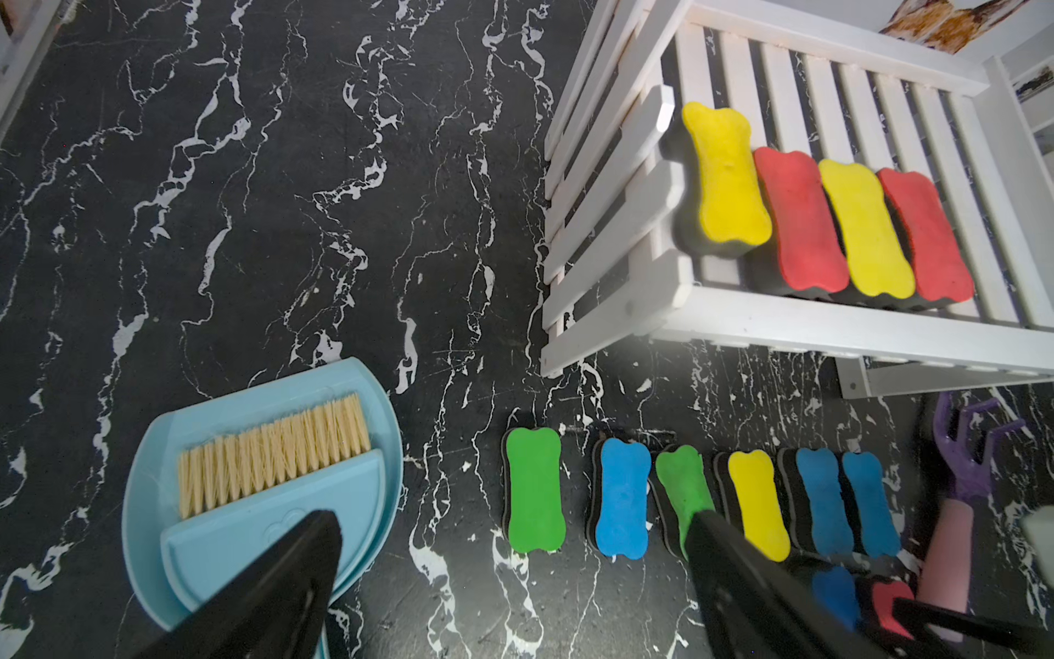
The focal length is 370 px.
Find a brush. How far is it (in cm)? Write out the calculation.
Location: (256, 457)
Edge pixels: (258, 426), (280, 484)
Span in pixels = √((280 - 258)² + (484 - 426)²) = 62 px
Physical span ≈ 3.7 cm
Distance from the camera = focal length · physical span / span in pixels = 370 · 3.7 / 62 = 22.1 cm
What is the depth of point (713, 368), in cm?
31.5
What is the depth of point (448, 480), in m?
0.253
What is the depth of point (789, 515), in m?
0.291
